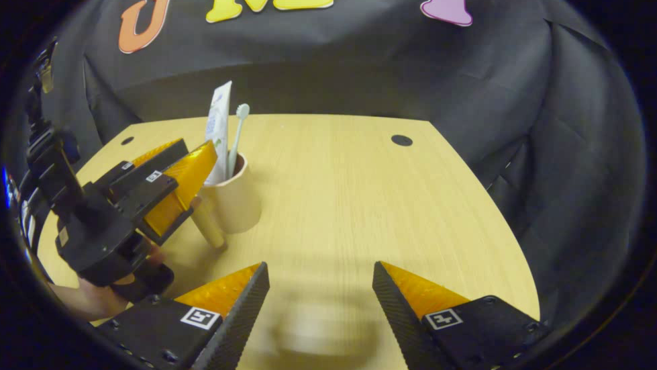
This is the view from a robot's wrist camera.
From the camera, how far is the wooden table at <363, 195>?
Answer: Estimated at 322 millimetres.
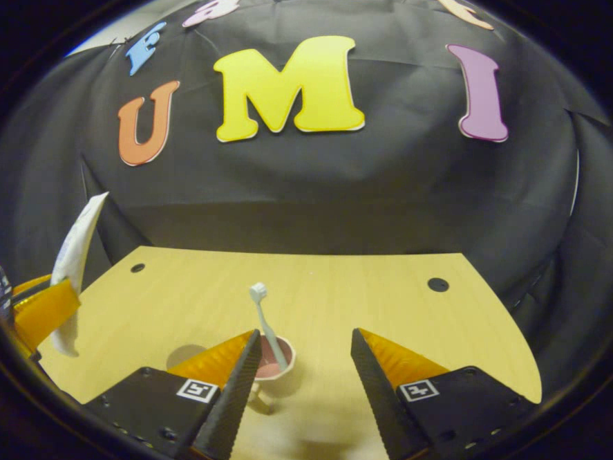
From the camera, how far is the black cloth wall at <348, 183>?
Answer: Estimated at 489 millimetres.
